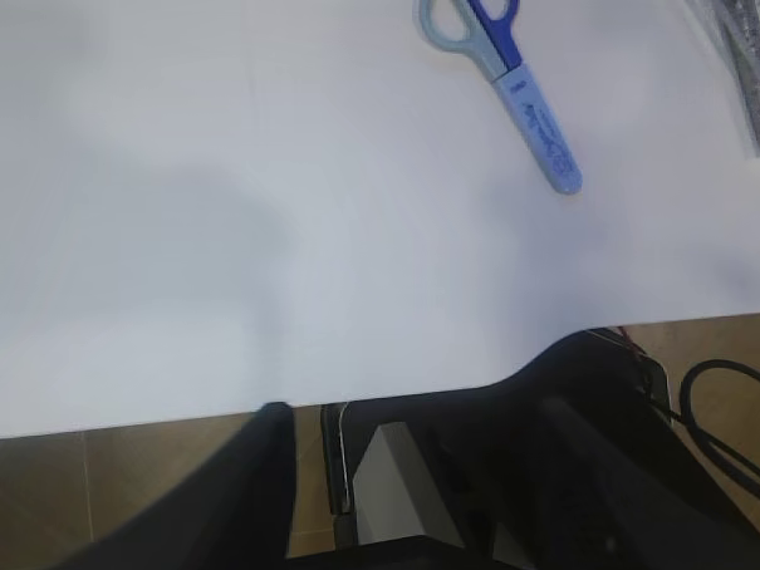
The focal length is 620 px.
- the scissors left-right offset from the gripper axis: right 3.9 cm
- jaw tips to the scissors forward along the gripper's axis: 22.4 cm
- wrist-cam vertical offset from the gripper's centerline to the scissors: up 7.2 cm
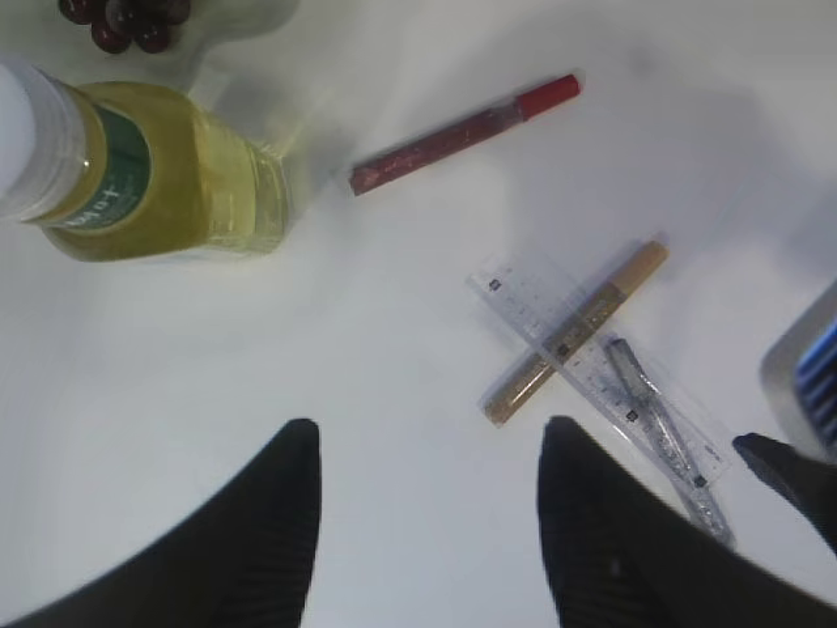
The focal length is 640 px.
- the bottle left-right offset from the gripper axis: left 8.9 cm
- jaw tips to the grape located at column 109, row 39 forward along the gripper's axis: 24.3 cm
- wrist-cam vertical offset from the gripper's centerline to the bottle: up 3.7 cm
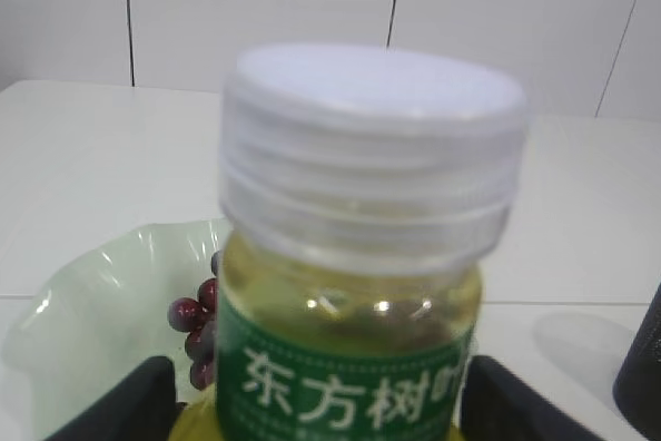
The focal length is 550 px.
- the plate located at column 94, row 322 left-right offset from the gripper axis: left 11.8 cm
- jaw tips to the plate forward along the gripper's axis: 15.7 cm
